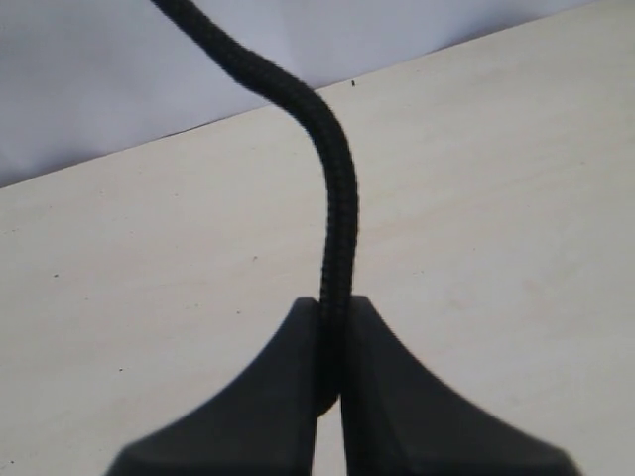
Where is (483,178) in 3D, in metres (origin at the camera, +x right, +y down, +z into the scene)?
(0.111, -0.026, 0.325)

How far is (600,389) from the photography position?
222mm

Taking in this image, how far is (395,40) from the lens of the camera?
1.396 feet

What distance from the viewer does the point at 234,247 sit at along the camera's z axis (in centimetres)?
33.8

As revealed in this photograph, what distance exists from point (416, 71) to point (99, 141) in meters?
0.29

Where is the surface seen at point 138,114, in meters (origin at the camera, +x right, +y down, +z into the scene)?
(-0.155, -0.090, 0.430)

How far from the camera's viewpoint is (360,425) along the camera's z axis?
3.13 inches

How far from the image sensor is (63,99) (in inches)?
16.02

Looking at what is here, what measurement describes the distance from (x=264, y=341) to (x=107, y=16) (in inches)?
10.43

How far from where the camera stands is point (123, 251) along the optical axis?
1.192 feet

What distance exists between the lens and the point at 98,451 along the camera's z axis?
261 mm

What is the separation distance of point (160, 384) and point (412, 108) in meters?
0.27

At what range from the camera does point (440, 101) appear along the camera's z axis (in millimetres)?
394

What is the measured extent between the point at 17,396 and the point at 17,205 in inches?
7.95

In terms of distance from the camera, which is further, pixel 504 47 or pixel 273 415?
pixel 504 47

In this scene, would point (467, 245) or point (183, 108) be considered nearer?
point (467, 245)

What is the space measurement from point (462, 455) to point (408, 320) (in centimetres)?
21.9

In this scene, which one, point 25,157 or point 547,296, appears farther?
point 25,157

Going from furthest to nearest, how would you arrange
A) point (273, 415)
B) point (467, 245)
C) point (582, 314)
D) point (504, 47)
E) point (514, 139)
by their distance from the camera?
1. point (504, 47)
2. point (514, 139)
3. point (467, 245)
4. point (582, 314)
5. point (273, 415)

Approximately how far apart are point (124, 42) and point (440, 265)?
28.9 centimetres

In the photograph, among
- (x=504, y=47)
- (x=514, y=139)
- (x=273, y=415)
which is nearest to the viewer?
(x=273, y=415)

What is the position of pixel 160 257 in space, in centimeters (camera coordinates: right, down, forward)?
(-11.1, 2.8, 35.0)

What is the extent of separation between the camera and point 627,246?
0.27 metres
